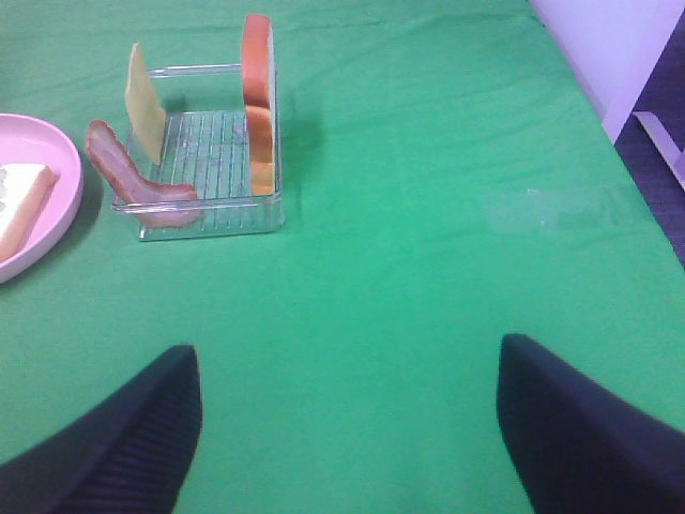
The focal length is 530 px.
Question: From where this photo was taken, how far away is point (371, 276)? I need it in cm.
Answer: 43.3 cm

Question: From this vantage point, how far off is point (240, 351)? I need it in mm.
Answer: 390 mm

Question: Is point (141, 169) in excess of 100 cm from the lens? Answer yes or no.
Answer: No

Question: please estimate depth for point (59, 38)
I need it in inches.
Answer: 25.8 in

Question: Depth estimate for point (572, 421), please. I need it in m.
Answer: 0.088 m

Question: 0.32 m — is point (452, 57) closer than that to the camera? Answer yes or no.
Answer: No

